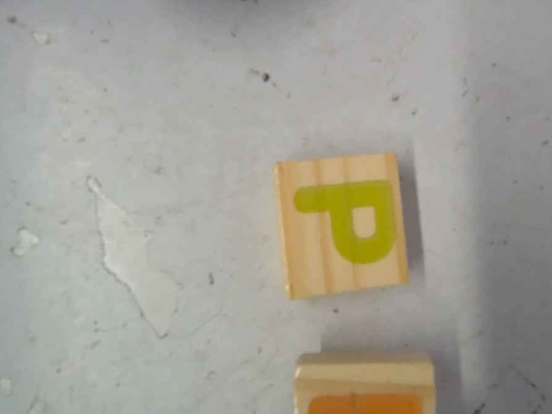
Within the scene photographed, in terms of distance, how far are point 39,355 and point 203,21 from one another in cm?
8.7

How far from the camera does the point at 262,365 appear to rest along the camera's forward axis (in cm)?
11.0

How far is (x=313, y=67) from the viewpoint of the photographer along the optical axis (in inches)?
4.43

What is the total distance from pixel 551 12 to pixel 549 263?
2.72 inches

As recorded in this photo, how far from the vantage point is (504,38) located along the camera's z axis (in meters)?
0.11

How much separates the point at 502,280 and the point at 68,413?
0.12 m

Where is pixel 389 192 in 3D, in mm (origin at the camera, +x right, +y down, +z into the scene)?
(28, -3, 97)

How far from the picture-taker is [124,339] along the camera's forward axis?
0.369ft

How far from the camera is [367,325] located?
0.11 metres

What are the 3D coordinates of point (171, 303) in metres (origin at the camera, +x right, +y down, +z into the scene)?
(-0.025, 0.023, 0.112)

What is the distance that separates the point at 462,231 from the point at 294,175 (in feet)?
0.16

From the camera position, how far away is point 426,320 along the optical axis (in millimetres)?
108

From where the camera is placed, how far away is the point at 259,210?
0.11 metres

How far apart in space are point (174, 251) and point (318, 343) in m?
0.04

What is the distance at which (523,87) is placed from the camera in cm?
10.9

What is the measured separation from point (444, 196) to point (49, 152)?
10.1 cm

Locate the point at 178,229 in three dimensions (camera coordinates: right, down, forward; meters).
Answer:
(-0.023, 0.005, 0.113)

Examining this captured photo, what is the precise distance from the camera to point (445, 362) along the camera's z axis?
10.8 centimetres
